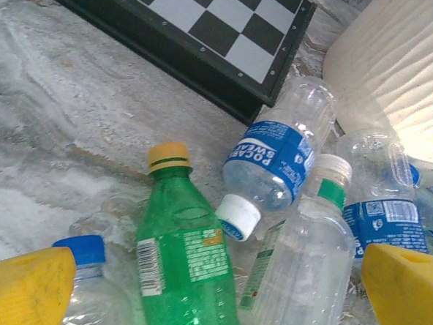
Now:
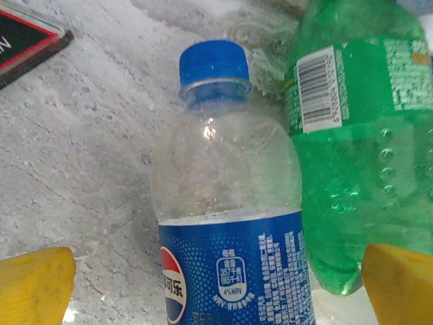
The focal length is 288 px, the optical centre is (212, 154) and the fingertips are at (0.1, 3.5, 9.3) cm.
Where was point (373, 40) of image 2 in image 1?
[177, 234]
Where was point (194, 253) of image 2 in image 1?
out of view
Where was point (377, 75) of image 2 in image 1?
[179, 258]
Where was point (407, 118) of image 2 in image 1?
[199, 286]
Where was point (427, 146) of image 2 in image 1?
[217, 302]
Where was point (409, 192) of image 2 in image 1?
out of view
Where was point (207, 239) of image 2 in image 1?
out of view
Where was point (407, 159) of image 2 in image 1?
[203, 314]
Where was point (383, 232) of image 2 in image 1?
out of view
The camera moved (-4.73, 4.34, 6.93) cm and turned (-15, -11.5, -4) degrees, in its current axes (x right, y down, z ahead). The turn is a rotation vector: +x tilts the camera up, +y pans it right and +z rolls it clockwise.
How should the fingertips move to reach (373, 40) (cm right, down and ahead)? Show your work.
Same point in image 1: (177, 234)
Lens distortion: small
Without the rotation = (177, 234) rotated by (15, 11.5, 4) degrees = (233, 156)
Disparity in x = 233 - 373 = -140 px
Pixels from centre = 233 - 212 = 21 px
Depth = (focal length * move right - pixels from centre * move ahead) / disparity = (288 * (-4.73) - 21 * 6.93) / (-140) = (-1362.24 - 145.53) / (-140) = -1507.77 / (-140) = 10.8 cm
Right of the camera = (x - centre x) * depth / focal length = (373 - 212) * 10.8 / 288 = 6.0 cm
Down from the camera = (y - centre y) * depth / focal length = (40 - 154) * 10.8 / 288 = -4.3 cm
Offset = (right, down, depth) - fingertips = (6.0, -4.3, 10.8) - (0.1, 3.5, 9.3) = (5.9, -7.8, 1.5) cm
Between the fingers? no
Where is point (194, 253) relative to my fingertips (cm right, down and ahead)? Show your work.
Same point in image 1: out of view, so can't triangulate
Depth by eye ~ 8.9 cm
Right of the camera = (x - centre x) * depth / focal length = (194 - 212) * 8.9 / 288 = -0.6 cm
Down from the camera = (y - centre y) * depth / focal length = (253 - 154) * 8.9 / 288 = 3.1 cm
Offset = (right, down, depth) - fingertips = (-0.6, 3.1, 8.9) - (0.1, 3.5, 9.3) = (-0.7, -0.4, -0.4) cm
Between the fingers? yes
